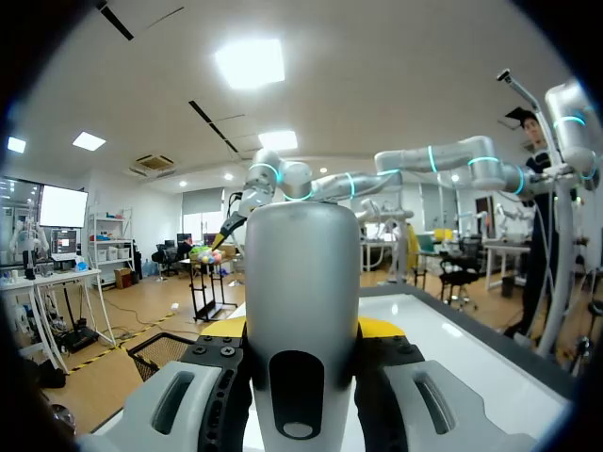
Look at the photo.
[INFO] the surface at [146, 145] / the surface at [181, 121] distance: 101 cm.
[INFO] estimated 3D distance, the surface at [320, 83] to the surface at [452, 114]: 200 cm.
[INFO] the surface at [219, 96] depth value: 177 cm.
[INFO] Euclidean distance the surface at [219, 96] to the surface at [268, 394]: 259 cm.
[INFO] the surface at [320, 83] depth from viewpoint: 176 cm.
